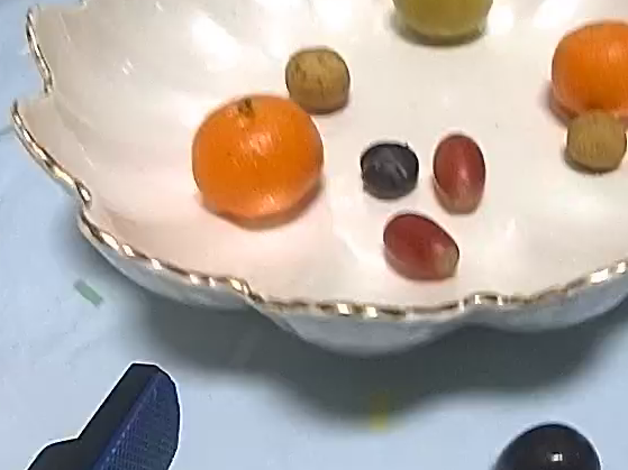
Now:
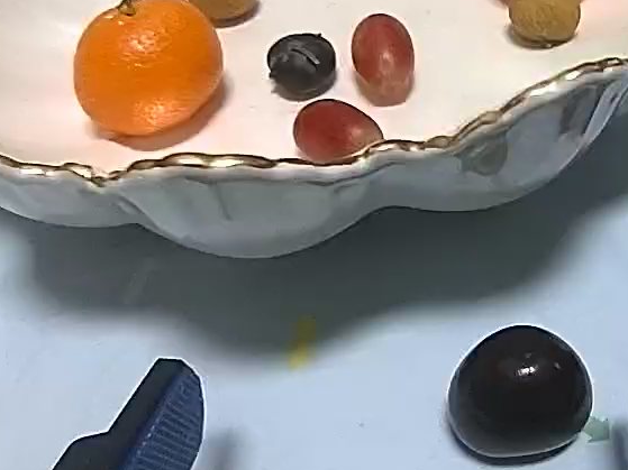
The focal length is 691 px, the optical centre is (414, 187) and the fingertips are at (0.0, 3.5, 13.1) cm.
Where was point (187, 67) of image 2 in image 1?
[294, 166]
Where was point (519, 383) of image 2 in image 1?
[549, 466]
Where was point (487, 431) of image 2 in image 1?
out of view
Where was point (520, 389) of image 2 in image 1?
out of view
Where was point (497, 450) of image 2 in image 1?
out of view
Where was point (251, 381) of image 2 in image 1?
[335, 439]
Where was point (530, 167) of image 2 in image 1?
[584, 310]
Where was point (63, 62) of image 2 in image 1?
[175, 135]
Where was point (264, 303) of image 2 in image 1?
[349, 377]
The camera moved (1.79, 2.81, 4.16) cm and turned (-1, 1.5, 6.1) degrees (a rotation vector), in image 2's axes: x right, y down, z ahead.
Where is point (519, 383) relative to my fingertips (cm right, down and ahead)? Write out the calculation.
Match in image 1: (549, 466)
Lens distortion: too large to triangulate
Estimated depth ≈ 12.3 cm
Right of the camera = (x − centre x) × depth ÷ focal length = (519 − 414) × 12.3 ÷ 691 = 1.9 cm
Down from the camera = (y − centre y) × depth ÷ focal length = (383 − 187) × 12.3 ÷ 691 = 3.5 cm
Offset = (right, down, depth) − fingertips = (1.9, 3.5, 12.3) − (0.0, 3.5, 13.1) = (1.9, 0.0, -0.8) cm
Between the fingers? yes
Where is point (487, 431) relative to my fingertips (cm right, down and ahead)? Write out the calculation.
Match in image 1: out of view, so can't triangulate
Estimated depth ≈ 12.4 cm
Right of the camera ≈ 1.4 cm
Down from the camera ≈ 4.6 cm
Offset = (right, down, depth) − fingertips = (1.4, 4.6, 12.4) − (0.0, 3.5, 13.1) = (1.4, 1.1, -0.7) cm
Between the fingers? yes
